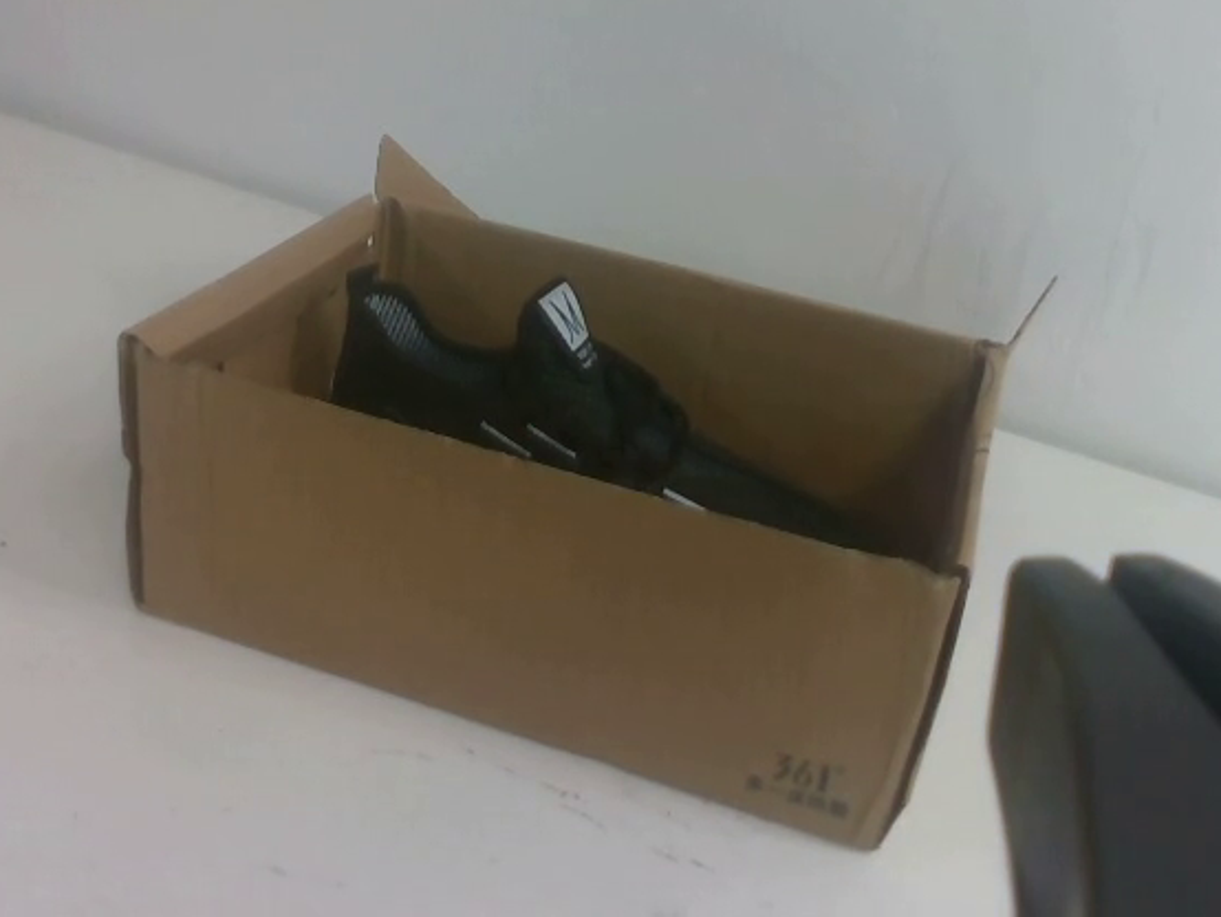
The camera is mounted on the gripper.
the shoe box at (521,611) width estimate ... 31.5 cm.
